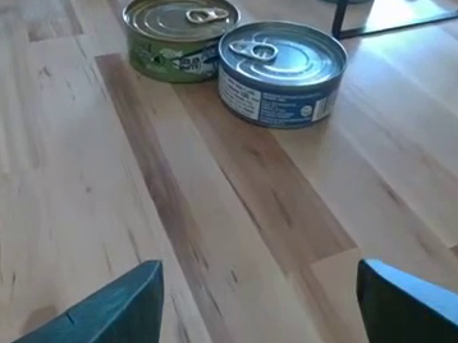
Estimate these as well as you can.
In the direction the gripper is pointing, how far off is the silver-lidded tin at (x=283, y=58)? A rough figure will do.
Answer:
20 centimetres
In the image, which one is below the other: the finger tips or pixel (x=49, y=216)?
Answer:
the finger tips
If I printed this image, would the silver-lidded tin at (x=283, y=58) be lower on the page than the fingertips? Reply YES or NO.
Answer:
NO
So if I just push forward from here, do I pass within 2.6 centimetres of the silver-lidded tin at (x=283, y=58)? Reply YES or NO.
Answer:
NO
